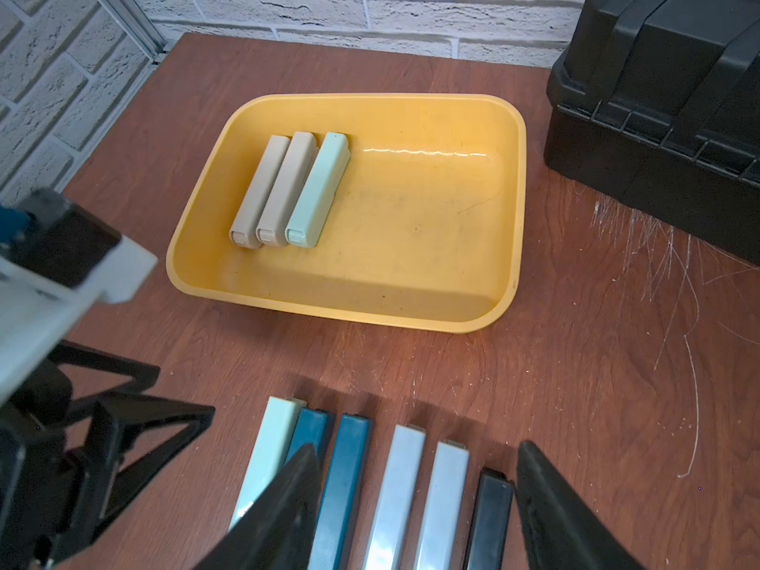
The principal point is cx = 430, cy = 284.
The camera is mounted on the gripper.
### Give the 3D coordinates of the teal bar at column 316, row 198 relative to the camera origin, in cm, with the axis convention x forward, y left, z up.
36.9, 12.2, 8.8

